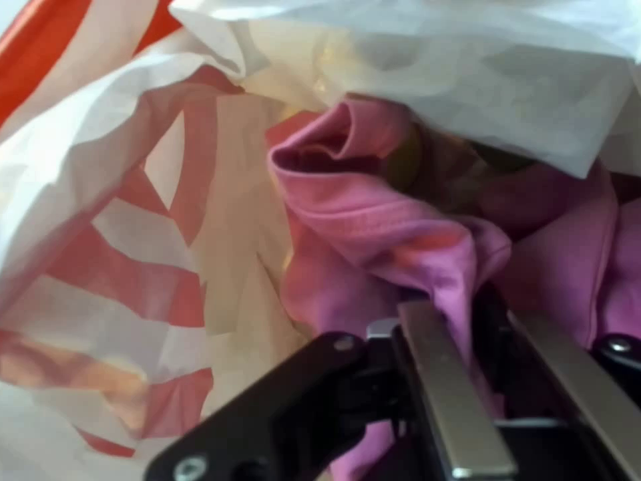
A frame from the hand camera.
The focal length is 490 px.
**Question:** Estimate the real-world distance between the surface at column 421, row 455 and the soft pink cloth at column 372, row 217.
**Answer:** Taking depth into account, the surface at column 421, row 455 and the soft pink cloth at column 372, row 217 are 0.060 m apart.

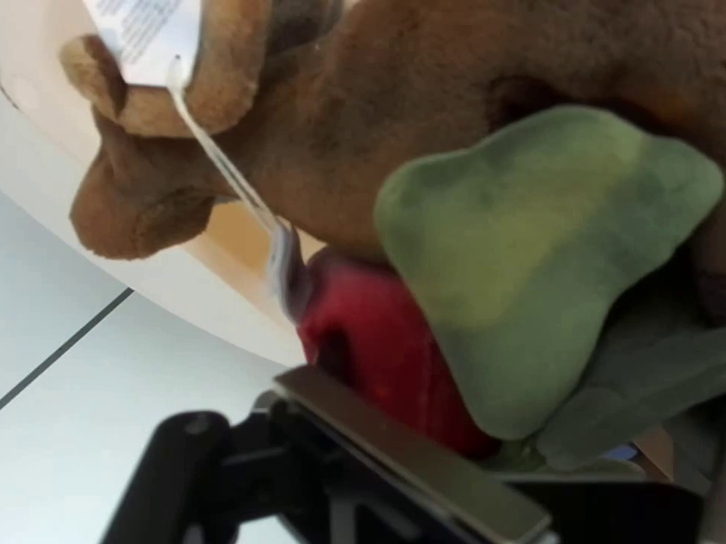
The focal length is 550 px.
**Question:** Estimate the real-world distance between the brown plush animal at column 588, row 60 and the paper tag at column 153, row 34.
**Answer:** Taking depth into account, the brown plush animal at column 588, row 60 and the paper tag at column 153, row 34 are 0.090 m apart.

